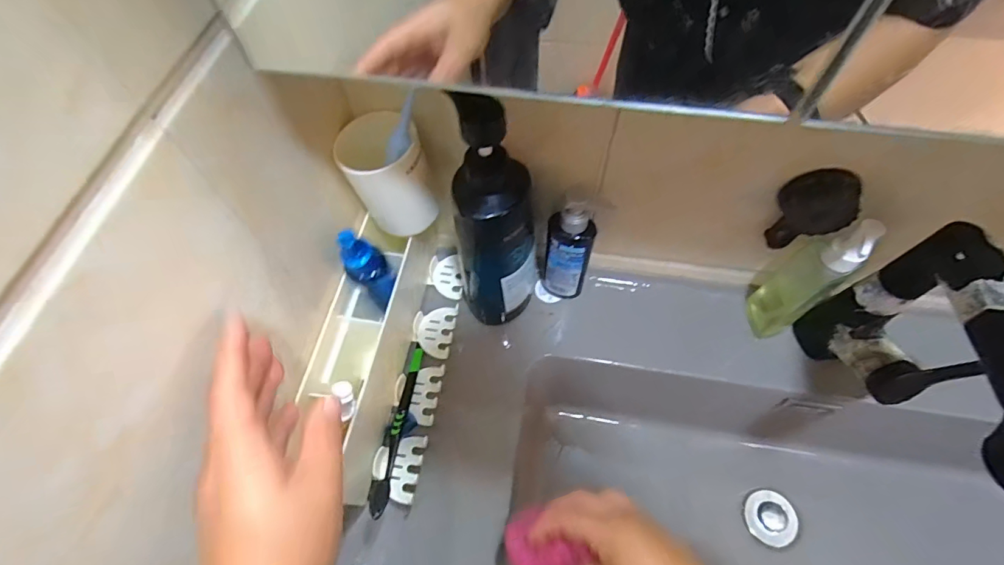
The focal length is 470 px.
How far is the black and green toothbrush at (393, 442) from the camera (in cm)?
44.5
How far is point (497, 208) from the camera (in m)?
0.374
